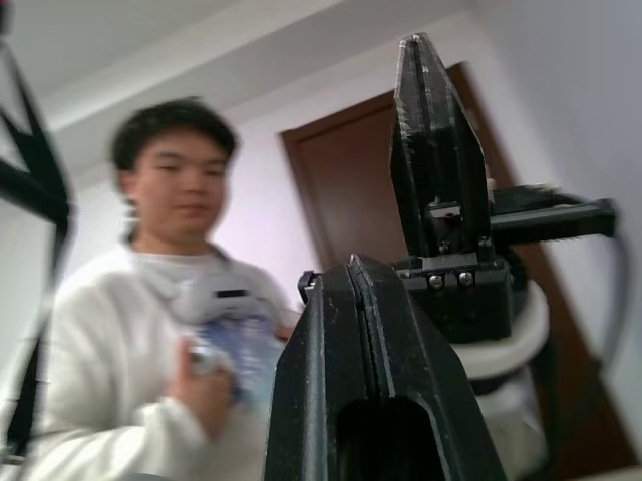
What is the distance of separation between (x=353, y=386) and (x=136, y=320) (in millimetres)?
637

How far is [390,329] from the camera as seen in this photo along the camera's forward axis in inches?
2.64

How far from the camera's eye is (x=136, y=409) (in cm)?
57.4

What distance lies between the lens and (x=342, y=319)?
0.071 meters

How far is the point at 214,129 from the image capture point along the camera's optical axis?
2.330 ft

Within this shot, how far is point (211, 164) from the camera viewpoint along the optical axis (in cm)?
70.5

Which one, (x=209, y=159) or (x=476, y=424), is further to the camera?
(x=209, y=159)

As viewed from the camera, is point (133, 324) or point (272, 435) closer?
point (272, 435)

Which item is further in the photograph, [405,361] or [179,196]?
[179,196]

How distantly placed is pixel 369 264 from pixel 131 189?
0.713 meters

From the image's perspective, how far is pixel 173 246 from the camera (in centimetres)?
73.0

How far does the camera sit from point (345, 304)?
74mm

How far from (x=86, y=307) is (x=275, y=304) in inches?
13.07

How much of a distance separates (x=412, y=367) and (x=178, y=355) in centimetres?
59.1

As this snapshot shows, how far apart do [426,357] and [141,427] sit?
0.549 m

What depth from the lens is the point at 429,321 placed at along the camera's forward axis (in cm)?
7.2

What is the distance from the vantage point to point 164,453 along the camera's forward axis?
48.6 centimetres

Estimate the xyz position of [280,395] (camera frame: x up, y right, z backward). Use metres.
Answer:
(-0.025, -0.006, -0.063)

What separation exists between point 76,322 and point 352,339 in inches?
24.91

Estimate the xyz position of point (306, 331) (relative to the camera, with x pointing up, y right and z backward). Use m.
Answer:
(-0.016, -0.002, -0.072)

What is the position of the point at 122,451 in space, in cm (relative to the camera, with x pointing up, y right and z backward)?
(-25.8, -23.8, -48.1)
